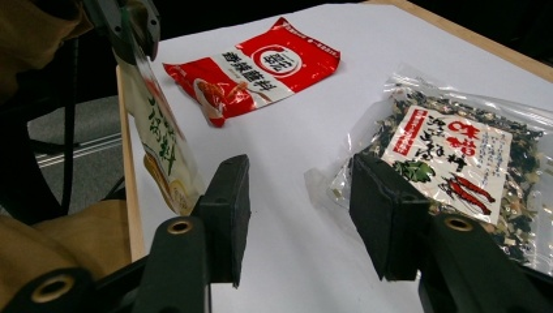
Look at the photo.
### Find the difference in distance from the camera, the point at (116, 170) versus the point at (309, 180). Measure in millimeters. Just the number.
901

### Which sits closer to the camera, the point at (410, 123) or the point at (342, 197), in this frame?
point at (342, 197)

### closest to cam between the point at (328, 21) and the point at (339, 204)?
point at (339, 204)

### How far does the point at (239, 101) lie from the point of view of this shot in millimeters? Just the number.
345

